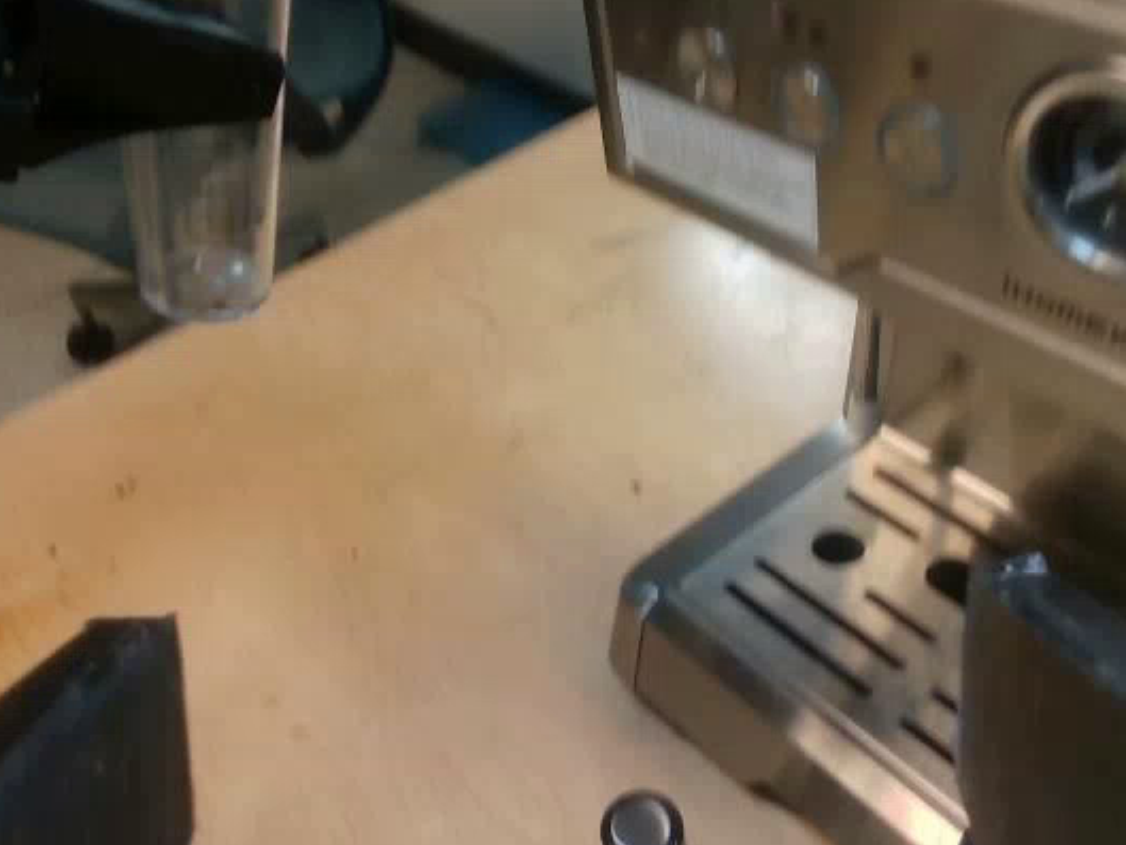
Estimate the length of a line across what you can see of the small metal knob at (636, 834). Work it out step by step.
Actual size ≈ 2.4 cm
Edge pixels: (601, 834), (684, 834)
Size in pixels = 684 - 601 = 83 px
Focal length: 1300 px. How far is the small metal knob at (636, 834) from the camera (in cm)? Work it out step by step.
Distance from the camera = focal length · actual size / size in pixels = 1300 · 2.4 / 83 = 37.6 cm
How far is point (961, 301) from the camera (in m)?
0.28
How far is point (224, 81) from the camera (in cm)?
34.5
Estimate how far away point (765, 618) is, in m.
0.45
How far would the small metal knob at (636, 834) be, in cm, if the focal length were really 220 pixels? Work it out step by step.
Distance from the camera = focal length · actual size / size in pixels = 220 · 2.4 / 83 = 6.4 cm
